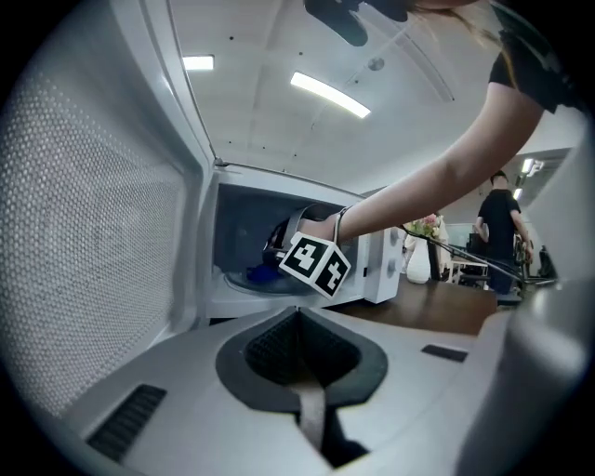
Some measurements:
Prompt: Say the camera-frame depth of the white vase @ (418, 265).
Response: 19.2 in.

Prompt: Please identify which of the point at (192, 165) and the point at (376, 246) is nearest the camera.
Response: The point at (192, 165).

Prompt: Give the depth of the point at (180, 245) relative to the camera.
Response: 4.6 in.

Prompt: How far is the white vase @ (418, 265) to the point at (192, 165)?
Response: 29.7 in.

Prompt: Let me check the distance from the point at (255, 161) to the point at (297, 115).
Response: 91.0 in.

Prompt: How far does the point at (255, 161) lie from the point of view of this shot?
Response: 179.5 in.

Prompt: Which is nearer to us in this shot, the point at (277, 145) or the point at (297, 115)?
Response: The point at (297, 115).

